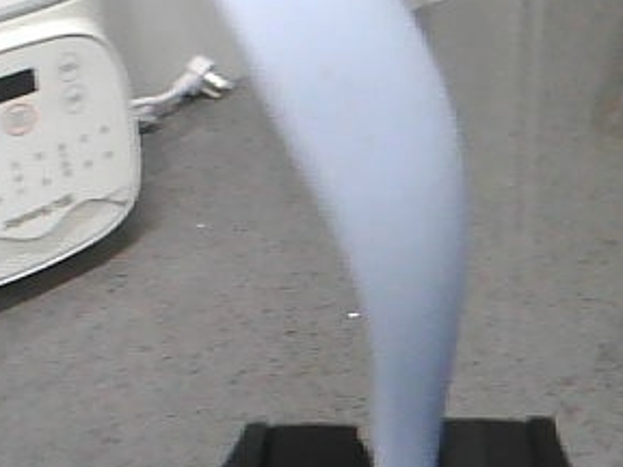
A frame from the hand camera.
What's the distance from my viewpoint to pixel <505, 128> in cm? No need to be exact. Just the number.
82
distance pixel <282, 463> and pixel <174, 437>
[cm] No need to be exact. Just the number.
43
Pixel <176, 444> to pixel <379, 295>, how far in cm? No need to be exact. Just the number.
44
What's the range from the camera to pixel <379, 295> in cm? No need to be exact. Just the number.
10
